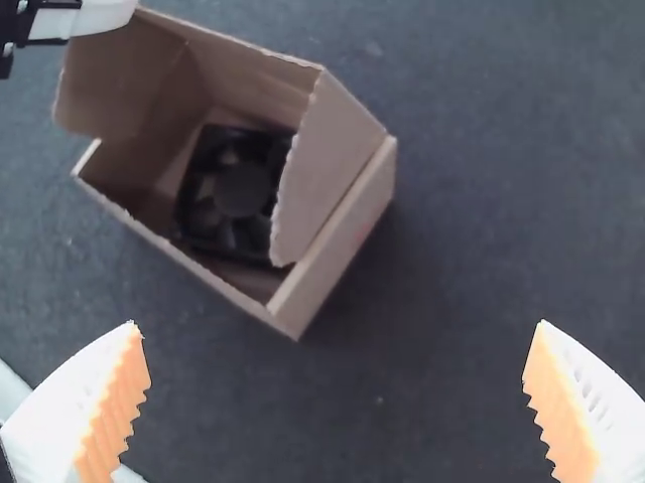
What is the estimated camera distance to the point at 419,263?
385 mm

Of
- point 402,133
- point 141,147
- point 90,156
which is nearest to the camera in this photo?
point 90,156

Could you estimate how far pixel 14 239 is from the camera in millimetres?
420

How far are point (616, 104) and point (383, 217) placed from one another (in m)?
0.24

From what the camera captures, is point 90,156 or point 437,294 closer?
point 90,156

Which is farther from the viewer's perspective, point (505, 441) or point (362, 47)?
point (362, 47)

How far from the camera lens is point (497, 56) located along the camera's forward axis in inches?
17.20

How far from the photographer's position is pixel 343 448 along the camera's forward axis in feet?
1.14

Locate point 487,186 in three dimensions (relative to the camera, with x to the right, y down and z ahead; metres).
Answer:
(0.117, -0.050, 0.399)

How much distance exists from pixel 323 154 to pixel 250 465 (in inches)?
8.54

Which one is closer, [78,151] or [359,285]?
[359,285]

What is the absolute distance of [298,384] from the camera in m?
0.36

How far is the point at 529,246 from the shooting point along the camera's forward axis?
382 millimetres

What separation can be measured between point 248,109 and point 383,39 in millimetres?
141

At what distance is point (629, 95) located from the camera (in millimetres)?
418

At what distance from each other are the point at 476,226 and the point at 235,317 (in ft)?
0.60

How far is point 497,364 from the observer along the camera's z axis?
358 millimetres

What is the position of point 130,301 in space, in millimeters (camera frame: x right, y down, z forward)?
(-150, 36, 392)

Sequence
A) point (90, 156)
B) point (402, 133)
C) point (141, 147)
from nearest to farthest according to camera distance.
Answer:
1. point (90, 156)
2. point (141, 147)
3. point (402, 133)

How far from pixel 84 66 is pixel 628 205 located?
1.331 ft

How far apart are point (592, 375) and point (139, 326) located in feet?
1.12

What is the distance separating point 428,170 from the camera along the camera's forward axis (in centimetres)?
40.6

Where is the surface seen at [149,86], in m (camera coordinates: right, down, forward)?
(-0.123, -0.114, 0.345)
